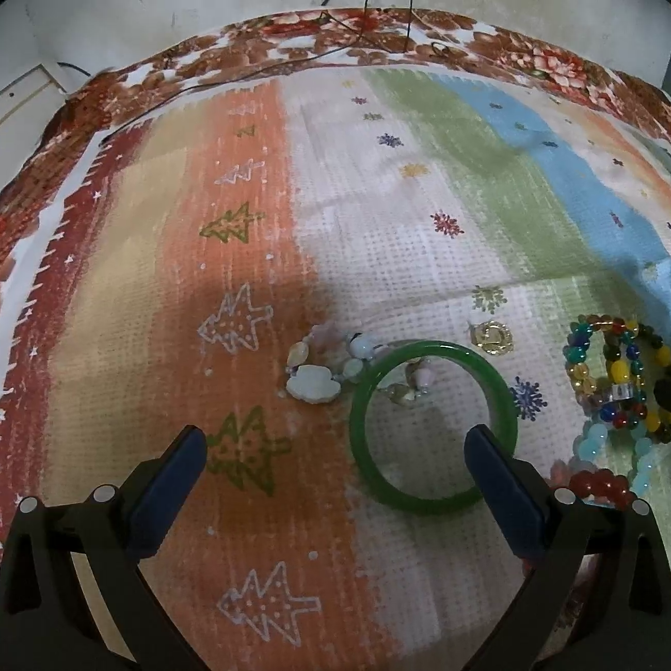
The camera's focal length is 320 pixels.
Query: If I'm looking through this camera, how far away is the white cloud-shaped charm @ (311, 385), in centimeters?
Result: ~13.7 centimeters
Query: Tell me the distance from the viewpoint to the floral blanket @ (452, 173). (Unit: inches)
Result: ~8.2 inches
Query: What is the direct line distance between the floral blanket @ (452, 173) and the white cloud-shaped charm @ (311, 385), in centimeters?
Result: ~19.3 centimeters
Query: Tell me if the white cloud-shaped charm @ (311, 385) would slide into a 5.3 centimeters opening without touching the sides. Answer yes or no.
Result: Yes
